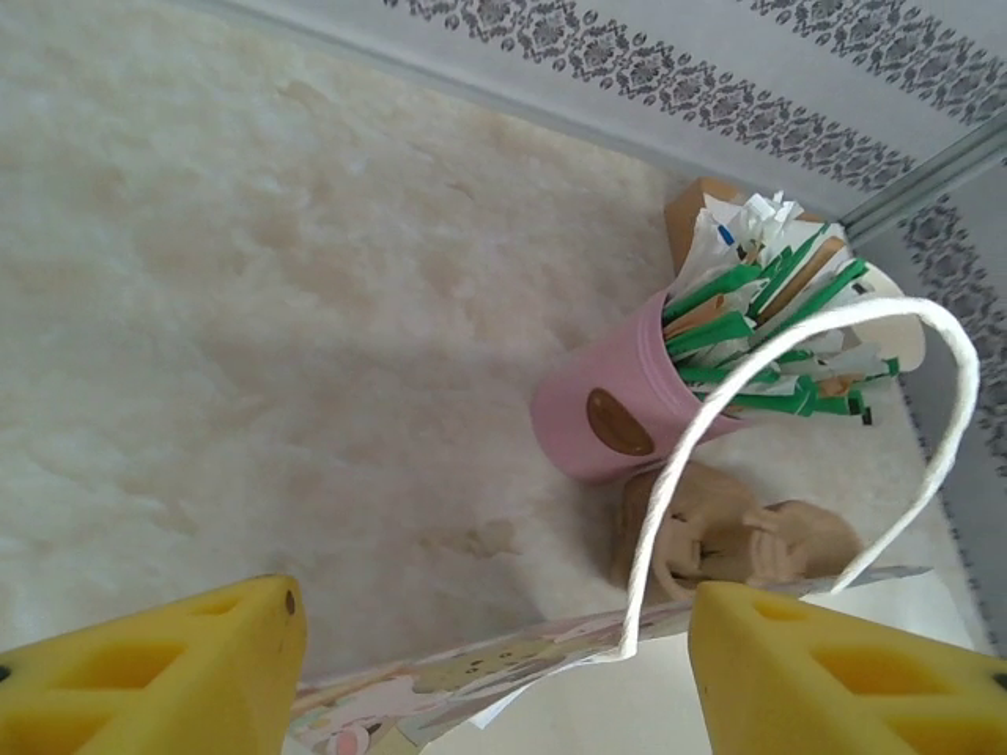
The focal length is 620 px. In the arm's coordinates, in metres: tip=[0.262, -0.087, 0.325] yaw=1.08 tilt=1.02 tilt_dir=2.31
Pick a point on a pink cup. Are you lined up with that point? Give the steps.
Pink cup: at (608, 419)
Spot straight below the gripper: (230, 672)
Error right in the image: about 0.202 m
Error up in the image: about 0.159 m
Image right, in the arm's axes = (cos(yaw), sin(yaw)) = (cos(1.08), sin(1.08)) = (0.471, 0.882)
Image up, in the arm's axes = (-sin(yaw), cos(yaw)) = (-0.882, 0.471)
Move = error right * image right + error up * image up = 0.202 * (0.471, 0.882) + 0.159 * (-0.882, 0.471) = (-0.045, 0.253) m
Target = tip + move = (0.262, -0.087) + (-0.045, 0.253) = (0.217, 0.166) m
Length of the move = sqrt((-0.045)^2 + 0.253^2) = 0.257 m
Lined up (within 0.02 m)? 0.257 >= 0.02, so no
